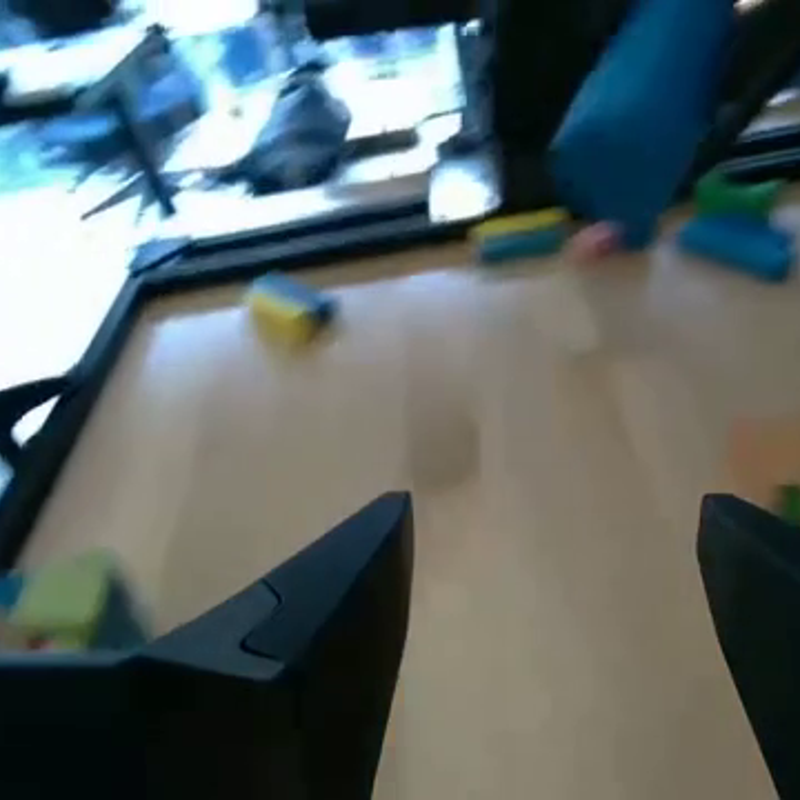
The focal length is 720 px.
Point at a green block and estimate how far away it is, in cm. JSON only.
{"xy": [721, 198], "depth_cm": 58.5}
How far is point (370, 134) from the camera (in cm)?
292.8
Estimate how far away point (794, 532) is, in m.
0.089
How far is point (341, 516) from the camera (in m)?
0.420
